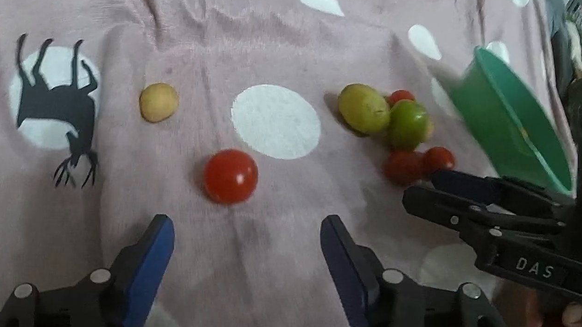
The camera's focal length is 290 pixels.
### Width across the cherry tomato @ <231, 172>, please. A rough figure will do.
Something like 3cm.

### Which is the more faraway one, the green fruit @ <362, 107> or the cherry tomato @ <231, 172>?
The green fruit, I'd say.

### How far off is the round red tomato @ <437, 157> from whoever took this picture? A rough figure will do.
Looks like 19cm.

